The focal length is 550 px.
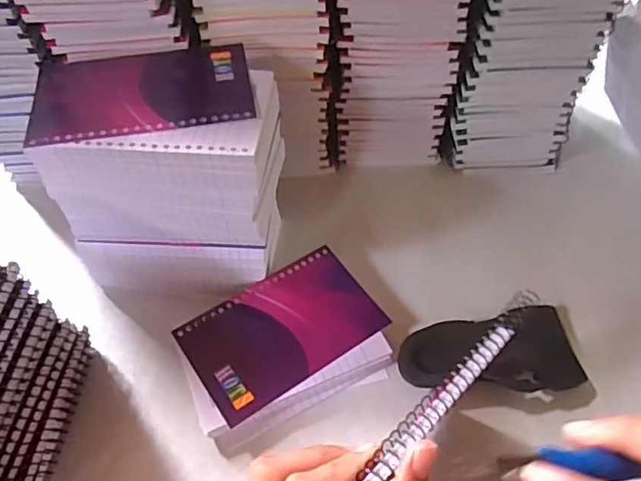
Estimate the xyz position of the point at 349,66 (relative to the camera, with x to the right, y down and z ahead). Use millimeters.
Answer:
(21, -130, 414)

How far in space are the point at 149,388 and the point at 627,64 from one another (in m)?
0.436

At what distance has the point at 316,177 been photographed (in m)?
0.488

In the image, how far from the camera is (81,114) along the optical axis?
393mm

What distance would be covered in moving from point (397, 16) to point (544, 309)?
0.231 meters

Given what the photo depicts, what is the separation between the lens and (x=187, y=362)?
1.186 ft

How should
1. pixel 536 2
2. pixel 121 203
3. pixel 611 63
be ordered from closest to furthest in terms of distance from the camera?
1. pixel 121 203
2. pixel 536 2
3. pixel 611 63

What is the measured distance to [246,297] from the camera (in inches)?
15.28

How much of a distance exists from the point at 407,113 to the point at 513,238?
0.134 m

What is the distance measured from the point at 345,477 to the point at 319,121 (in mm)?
294

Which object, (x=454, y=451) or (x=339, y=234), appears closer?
(x=454, y=451)

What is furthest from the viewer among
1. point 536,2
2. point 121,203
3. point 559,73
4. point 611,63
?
point 611,63

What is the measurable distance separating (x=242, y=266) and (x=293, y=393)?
95 millimetres

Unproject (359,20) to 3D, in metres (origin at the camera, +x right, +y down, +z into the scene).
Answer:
(0.027, -0.151, 0.381)

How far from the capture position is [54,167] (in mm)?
311

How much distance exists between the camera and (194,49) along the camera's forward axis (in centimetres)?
37.7

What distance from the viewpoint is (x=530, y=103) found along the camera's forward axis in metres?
0.434

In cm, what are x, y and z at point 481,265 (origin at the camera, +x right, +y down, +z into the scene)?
(12.5, 2.0, 42.5)

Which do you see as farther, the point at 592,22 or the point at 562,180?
the point at 562,180

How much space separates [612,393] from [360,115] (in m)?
0.277

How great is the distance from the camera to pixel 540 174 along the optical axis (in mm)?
486

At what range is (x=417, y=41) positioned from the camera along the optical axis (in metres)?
0.396

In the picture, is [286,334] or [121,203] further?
[286,334]
